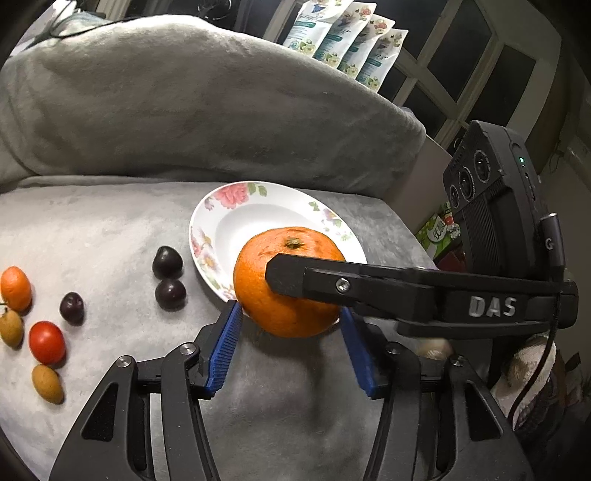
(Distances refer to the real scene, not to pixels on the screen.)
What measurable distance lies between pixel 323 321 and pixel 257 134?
0.780ft

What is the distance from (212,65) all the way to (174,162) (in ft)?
0.413

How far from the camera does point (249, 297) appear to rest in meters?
0.114

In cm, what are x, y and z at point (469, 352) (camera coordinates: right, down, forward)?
(9.4, 5.6, 8.2)

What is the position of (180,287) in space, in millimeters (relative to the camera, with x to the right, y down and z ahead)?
(-82, 30, 152)

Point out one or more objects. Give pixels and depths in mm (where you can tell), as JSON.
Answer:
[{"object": "grey blanket", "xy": [111, 237], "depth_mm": 164}, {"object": "cherry tomato", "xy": [47, 342]}, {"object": "big grey cushion", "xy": [185, 104], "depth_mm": 187}, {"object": "kumquat", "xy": [16, 289]}]

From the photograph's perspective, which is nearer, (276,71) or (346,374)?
(346,374)

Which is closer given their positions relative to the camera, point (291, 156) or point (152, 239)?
point (152, 239)

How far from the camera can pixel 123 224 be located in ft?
0.588

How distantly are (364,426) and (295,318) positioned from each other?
12.6cm

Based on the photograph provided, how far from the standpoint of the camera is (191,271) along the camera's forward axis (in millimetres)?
183

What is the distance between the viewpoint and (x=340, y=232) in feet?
0.857

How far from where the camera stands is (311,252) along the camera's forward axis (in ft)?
0.389

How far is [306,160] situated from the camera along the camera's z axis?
0.328m

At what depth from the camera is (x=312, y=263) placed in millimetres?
95

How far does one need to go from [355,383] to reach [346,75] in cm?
36.4

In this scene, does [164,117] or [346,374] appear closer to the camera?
[346,374]

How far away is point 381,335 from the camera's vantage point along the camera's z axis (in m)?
0.088
